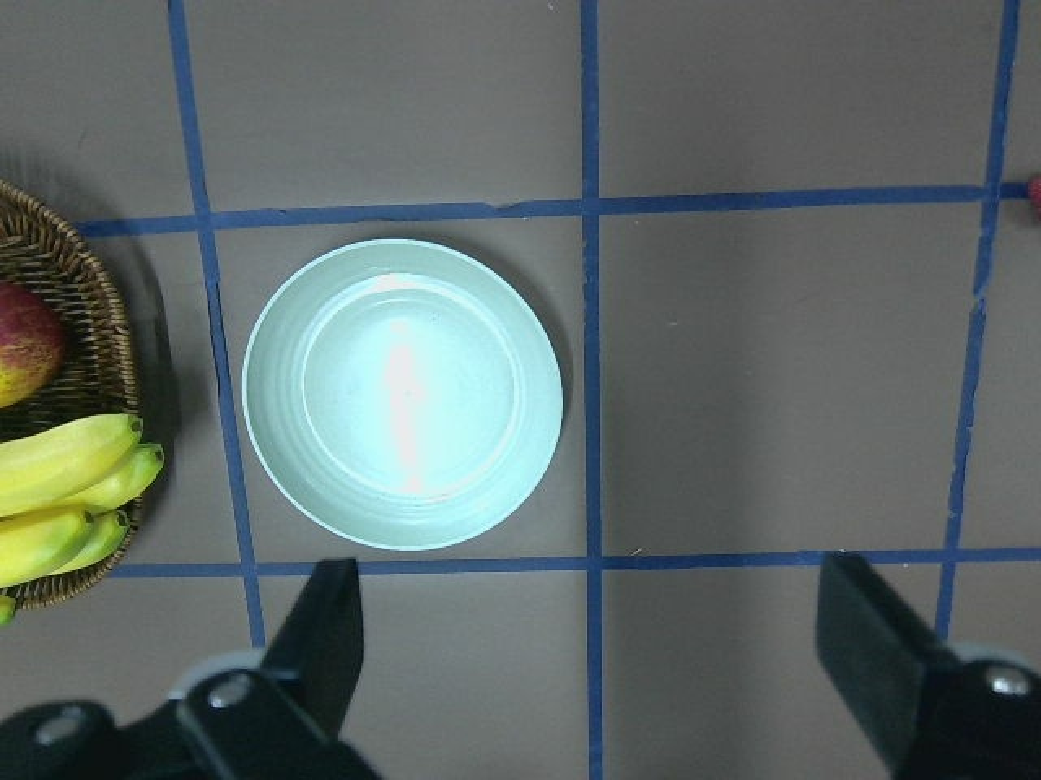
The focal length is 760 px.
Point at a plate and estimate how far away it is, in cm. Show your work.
Location: (402, 397)
Opposite edges: (243, 394), (561, 394)
Size in the image = 561 − 243 = 318 px
True size ≈ 19.6 cm
Distance from the camera = focal length × true size ÷ size in the image = 760 × 19.6 ÷ 318 = 46.8 cm
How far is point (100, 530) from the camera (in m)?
0.452
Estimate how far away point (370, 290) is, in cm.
46.5
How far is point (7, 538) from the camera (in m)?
0.428
